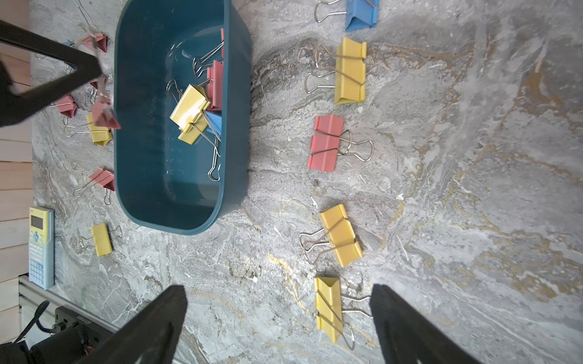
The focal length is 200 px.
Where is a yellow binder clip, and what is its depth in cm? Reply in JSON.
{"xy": [339, 230], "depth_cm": 19.7}
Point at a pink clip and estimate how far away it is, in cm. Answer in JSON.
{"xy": [329, 124], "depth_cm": 19.3}
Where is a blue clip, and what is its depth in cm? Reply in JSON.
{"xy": [361, 11], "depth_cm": 18.5}
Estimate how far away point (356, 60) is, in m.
0.19
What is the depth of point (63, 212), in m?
0.43
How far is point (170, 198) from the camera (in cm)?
29.1
